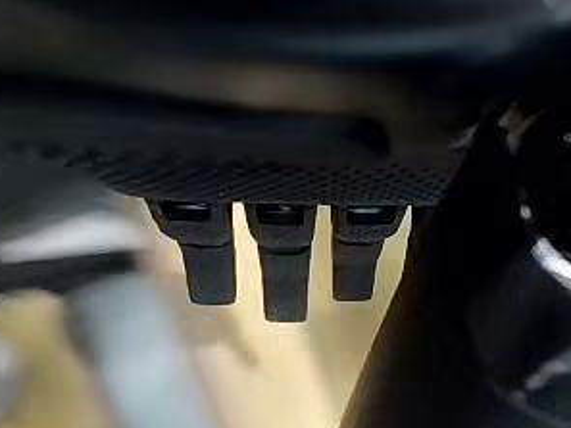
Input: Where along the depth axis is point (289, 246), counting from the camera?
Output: Approx. 14.8cm
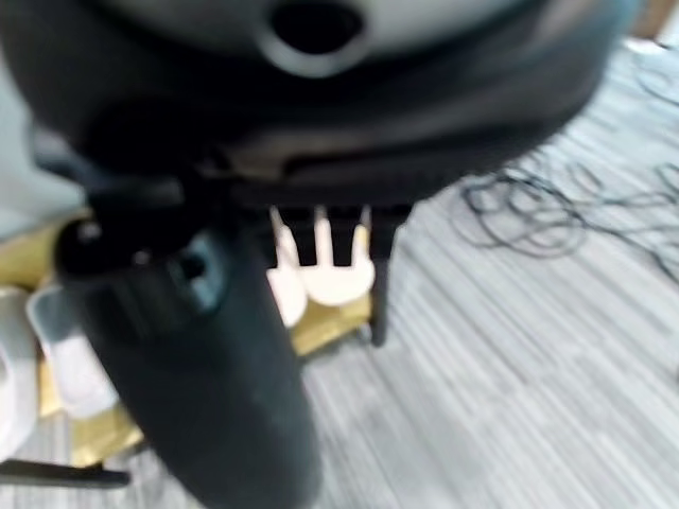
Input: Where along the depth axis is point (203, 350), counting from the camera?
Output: Approx. 6.2cm
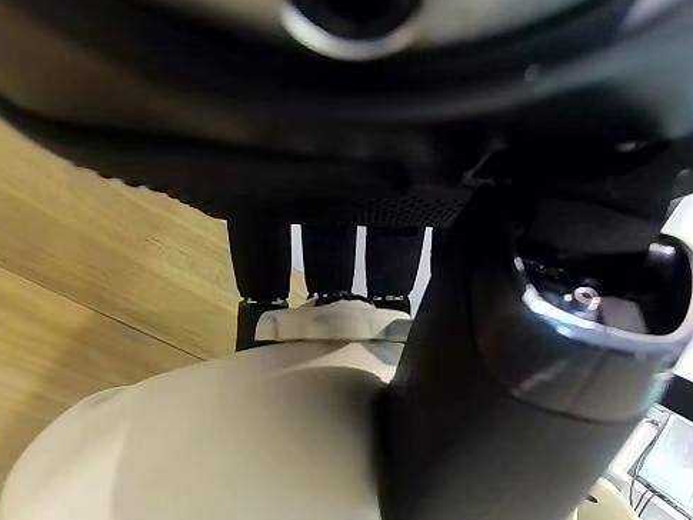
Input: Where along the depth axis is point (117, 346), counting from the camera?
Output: Approx. 22.8cm
